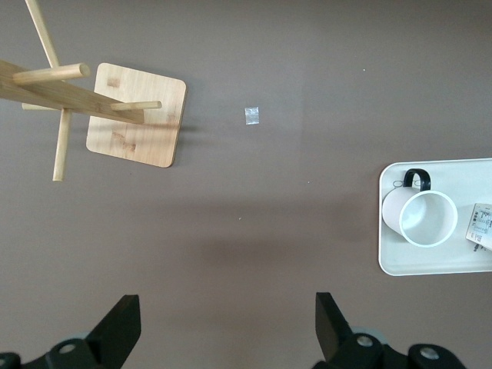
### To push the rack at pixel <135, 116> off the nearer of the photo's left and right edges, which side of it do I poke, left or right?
right

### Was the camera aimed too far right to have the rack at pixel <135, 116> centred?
yes

